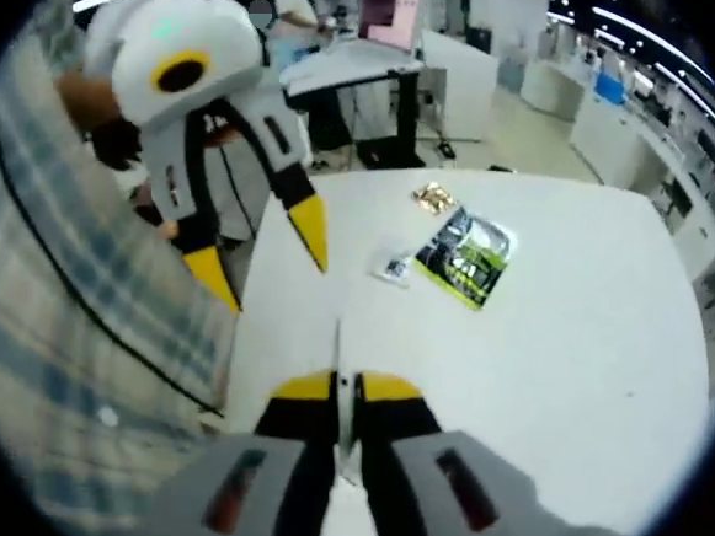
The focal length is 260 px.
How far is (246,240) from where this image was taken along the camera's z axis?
2.552 ft

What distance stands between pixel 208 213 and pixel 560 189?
2.034 ft

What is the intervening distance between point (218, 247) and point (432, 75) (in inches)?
79.71

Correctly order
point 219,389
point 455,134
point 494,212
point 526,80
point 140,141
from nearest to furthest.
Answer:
1. point 140,141
2. point 219,389
3. point 494,212
4. point 455,134
5. point 526,80

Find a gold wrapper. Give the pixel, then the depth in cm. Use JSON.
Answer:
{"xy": [435, 196], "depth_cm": 41.0}

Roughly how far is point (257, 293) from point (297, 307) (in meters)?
0.06

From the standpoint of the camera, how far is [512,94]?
249.8 cm

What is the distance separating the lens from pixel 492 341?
27.6 cm

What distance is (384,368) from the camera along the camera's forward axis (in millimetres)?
273

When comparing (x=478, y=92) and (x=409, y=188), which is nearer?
(x=409, y=188)

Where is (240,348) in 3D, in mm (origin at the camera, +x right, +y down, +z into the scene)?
(-146, 103, 290)

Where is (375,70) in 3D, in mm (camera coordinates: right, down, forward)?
(33, -321, 329)

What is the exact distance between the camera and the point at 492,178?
43.2 centimetres

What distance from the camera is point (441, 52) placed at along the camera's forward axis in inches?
45.30

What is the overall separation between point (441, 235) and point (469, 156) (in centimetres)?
162.5

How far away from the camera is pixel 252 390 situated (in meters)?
0.26

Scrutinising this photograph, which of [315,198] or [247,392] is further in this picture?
[247,392]

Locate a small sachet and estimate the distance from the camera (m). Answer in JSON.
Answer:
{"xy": [395, 266], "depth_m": 0.341}

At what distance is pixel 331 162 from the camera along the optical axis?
1.59 m

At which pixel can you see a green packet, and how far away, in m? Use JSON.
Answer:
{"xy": [465, 257], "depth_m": 0.339}
